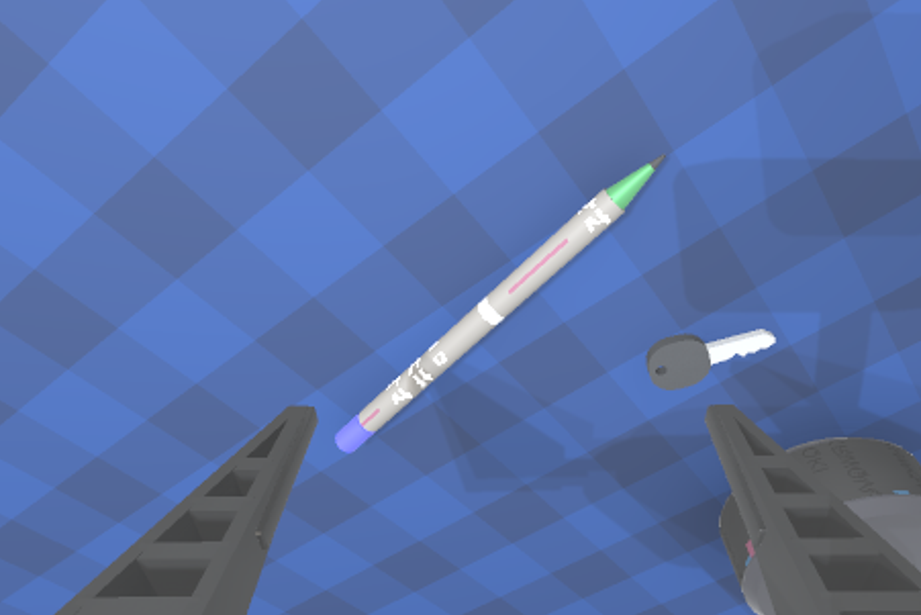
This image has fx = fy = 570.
1. my fingertips and the spot at x=41, y=532: how far apart, in inches? Digits only.
8.8
2. distance left right from fingers to the key at x=697, y=356, in inches?
2.5 right
3. how far is the pen at x=497, y=305 off the gripper centerline, left or right, in inches?
0.2 left
4. Report the depth value at the key at x=697, y=356. Report lengths in inches. Digits only.
7.6
5. Would the pen at x=497, y=305 remain out ahead of the end effector after it moves 0.6 inches forward? (Y/N)
Y
